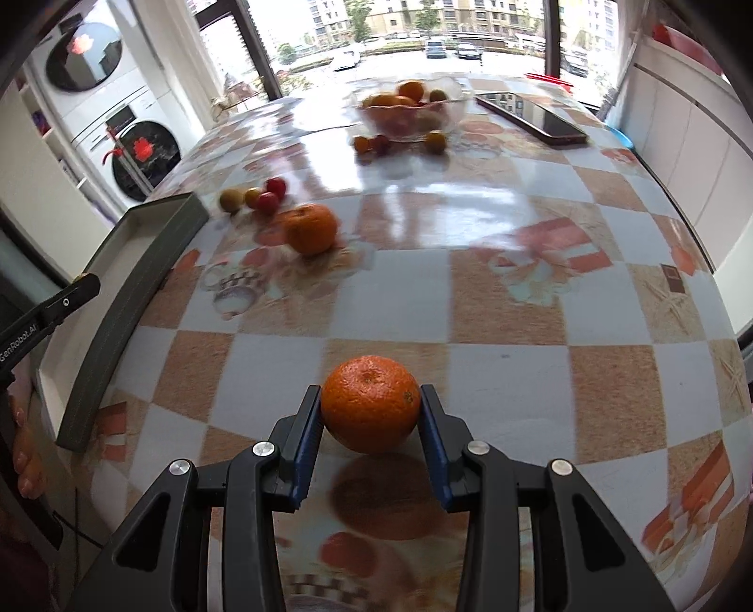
### In a horizontally flipped copy of this photo, which side would the phone @ (513, 107) be on compared with the red tomato @ (276, 185), left or right?
left

### A person stands across from the camera looking straight at it. To that person, is the orange @ (370, 396) on the left or right side of the phone @ (513, 107)?
right

### If both were the same real size, which would look bigger in the photo: the orange @ (370, 396) or the red tomato @ (276, 185)?
the orange

### If a second camera were placed far out along the first camera's view direction, facing back at it, which object would it see as closer, the phone @ (513, 107) or the orange @ (370, 396)?
the phone

